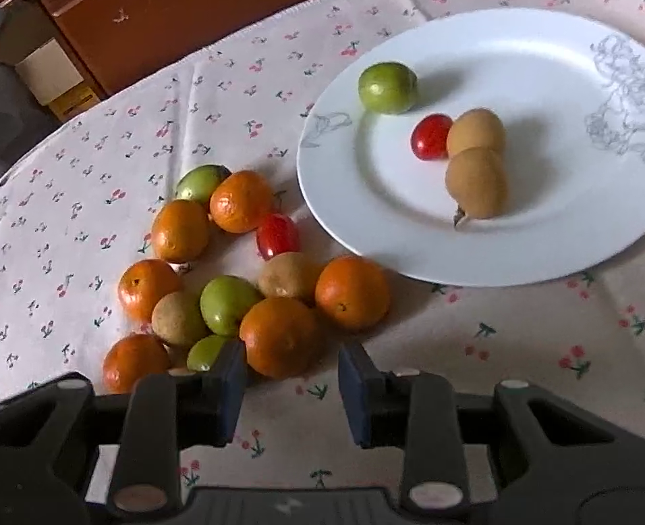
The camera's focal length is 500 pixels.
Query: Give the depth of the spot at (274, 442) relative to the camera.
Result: 18.5 centimetres
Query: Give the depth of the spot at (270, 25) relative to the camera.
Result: 40.0 centimetres
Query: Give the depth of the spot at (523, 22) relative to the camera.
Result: 26.7 centimetres
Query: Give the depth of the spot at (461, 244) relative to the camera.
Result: 19.8 centimetres
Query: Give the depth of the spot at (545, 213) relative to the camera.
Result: 19.7 centimetres
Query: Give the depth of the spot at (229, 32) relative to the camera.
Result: 41.5 centimetres
